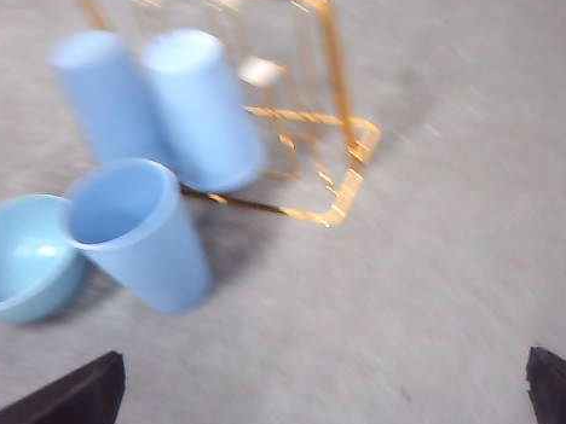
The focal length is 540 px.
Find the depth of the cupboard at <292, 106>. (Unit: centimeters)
around 59.0cm
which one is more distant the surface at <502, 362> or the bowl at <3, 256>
the bowl at <3, 256>
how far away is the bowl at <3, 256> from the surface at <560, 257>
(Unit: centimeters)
around 46.9cm
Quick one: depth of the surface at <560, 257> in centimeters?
around 39.2cm
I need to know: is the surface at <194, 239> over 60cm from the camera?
no
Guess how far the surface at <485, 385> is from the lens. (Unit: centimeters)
around 34.6cm
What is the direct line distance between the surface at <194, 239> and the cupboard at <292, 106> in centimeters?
around 23.1cm
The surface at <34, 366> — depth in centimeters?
around 45.3cm
